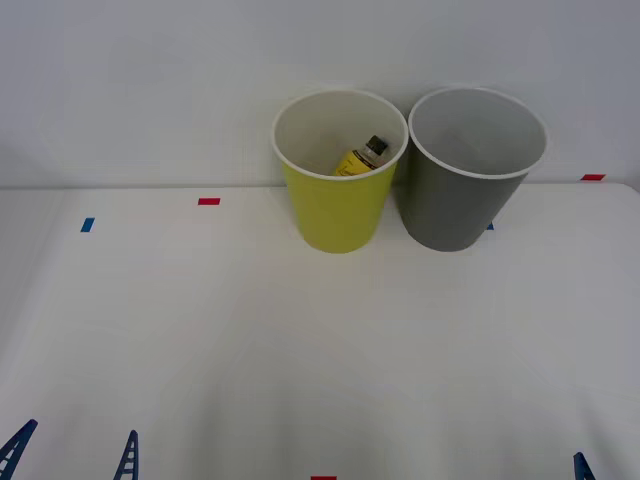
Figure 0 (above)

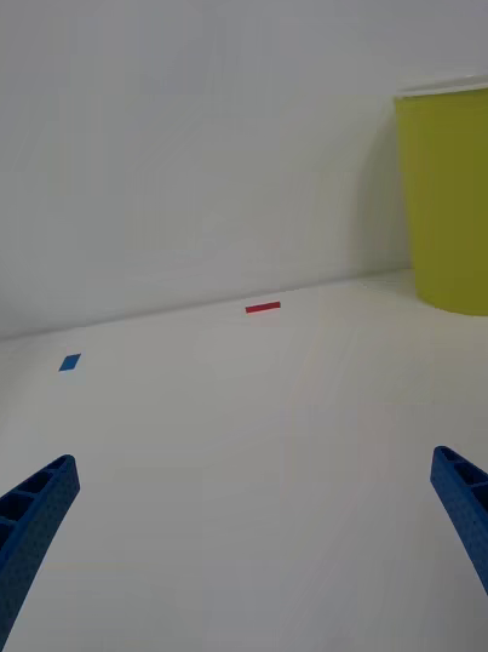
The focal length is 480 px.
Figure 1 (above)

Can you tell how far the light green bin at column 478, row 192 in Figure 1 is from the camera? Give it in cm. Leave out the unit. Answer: 44.2
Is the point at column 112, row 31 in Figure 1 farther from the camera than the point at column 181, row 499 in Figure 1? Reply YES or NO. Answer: YES
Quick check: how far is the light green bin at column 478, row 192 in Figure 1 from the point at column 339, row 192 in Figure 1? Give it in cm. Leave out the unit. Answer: 19.2
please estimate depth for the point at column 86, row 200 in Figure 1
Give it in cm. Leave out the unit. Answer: 60.0
